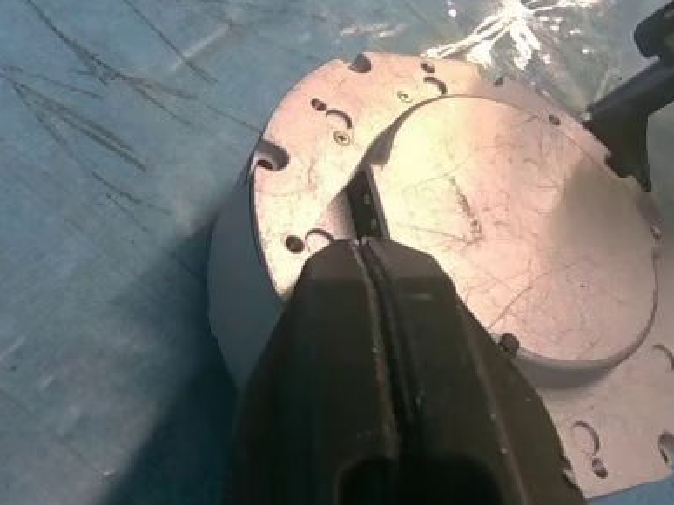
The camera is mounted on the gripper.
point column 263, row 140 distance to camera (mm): 120
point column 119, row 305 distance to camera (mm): 127
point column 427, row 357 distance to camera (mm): 69
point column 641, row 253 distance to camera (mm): 142
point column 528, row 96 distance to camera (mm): 157
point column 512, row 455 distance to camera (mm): 62
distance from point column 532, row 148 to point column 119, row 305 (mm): 89
